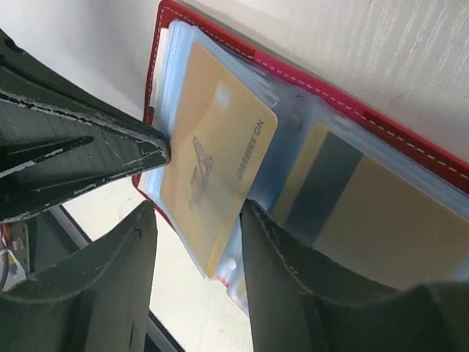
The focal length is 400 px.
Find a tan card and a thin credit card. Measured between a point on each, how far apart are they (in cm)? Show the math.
Tan card: at (225, 127), depth ≈ 15.0 cm
Thin credit card: at (341, 202), depth ≈ 12.6 cm
Offset in the image plane ≈ 4.4 cm
Depth offset = 15.0 − 12.6 = 2.4 cm
Straight-line distance = √(offset in the image plane² + depth offset²) = √(4.4² + 2.4²) = 5.0 cm
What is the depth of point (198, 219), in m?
0.175
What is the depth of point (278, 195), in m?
0.143
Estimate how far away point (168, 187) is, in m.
0.192
